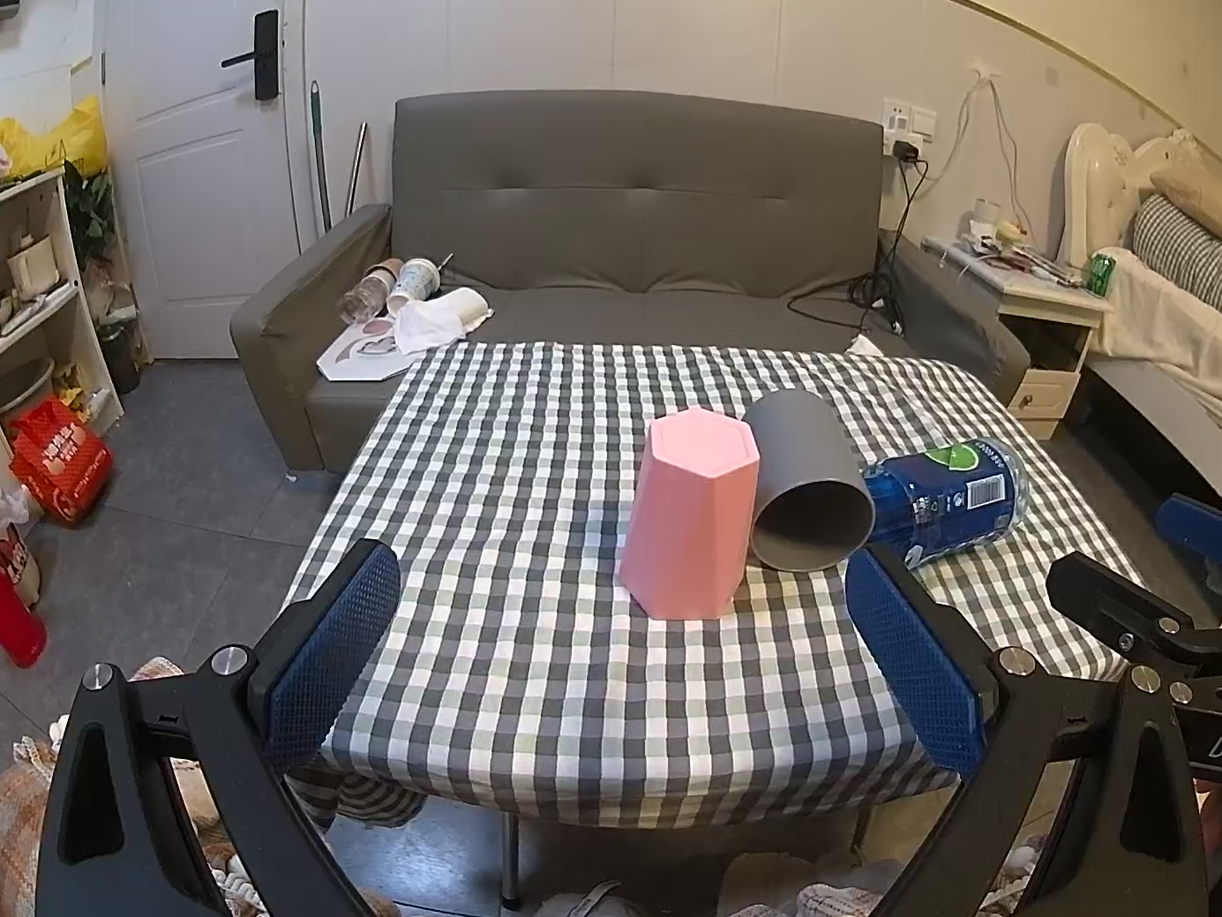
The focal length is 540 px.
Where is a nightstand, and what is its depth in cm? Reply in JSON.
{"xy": [1045, 310], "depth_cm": 101.1}
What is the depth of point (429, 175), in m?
1.12
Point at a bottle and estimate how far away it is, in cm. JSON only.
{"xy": [942, 501], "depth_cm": 25.8}
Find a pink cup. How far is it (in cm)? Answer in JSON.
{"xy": [693, 509], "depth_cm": 22.9}
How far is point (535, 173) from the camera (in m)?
1.13
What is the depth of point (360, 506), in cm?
31.9
